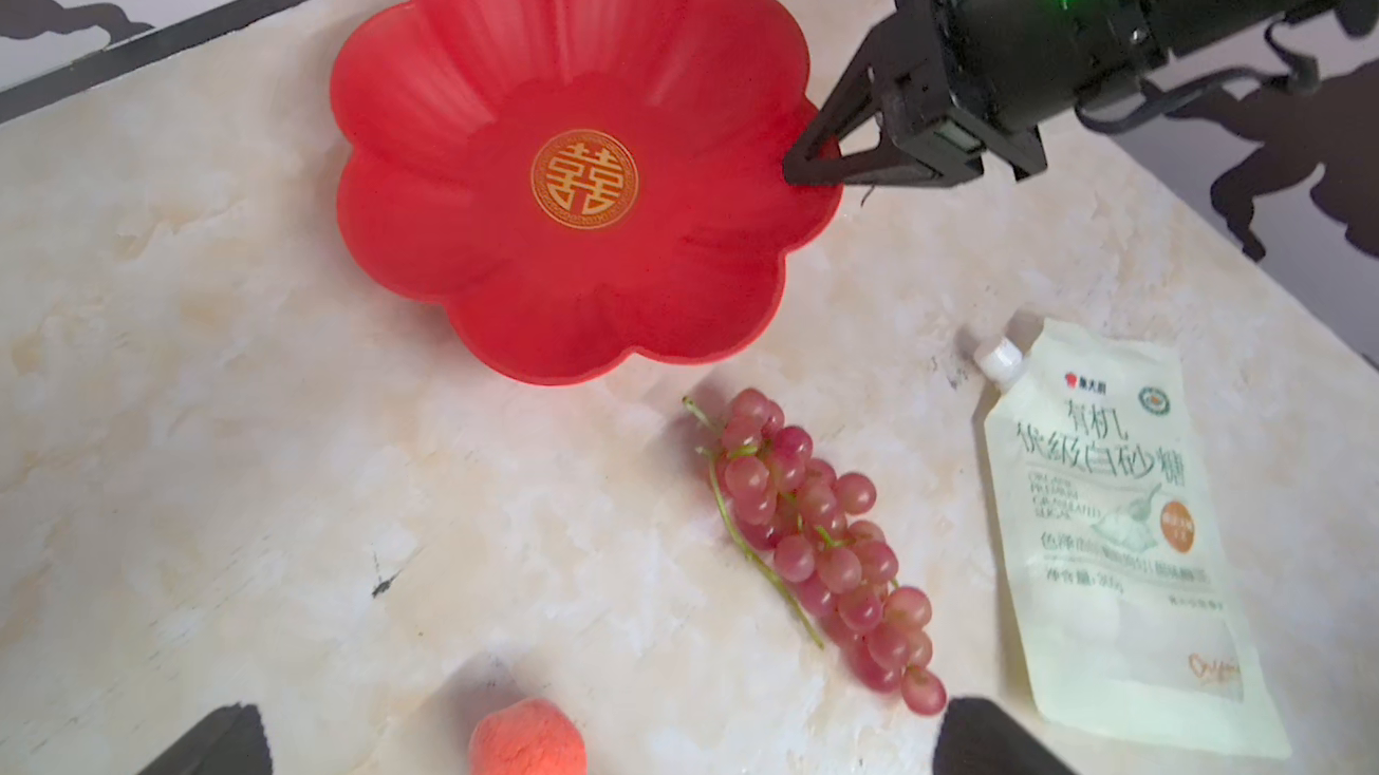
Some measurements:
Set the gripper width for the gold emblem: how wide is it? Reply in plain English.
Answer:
Around 6.1cm, I'd say.
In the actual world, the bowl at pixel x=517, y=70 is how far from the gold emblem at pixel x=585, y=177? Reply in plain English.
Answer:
It comes to 7.4cm.
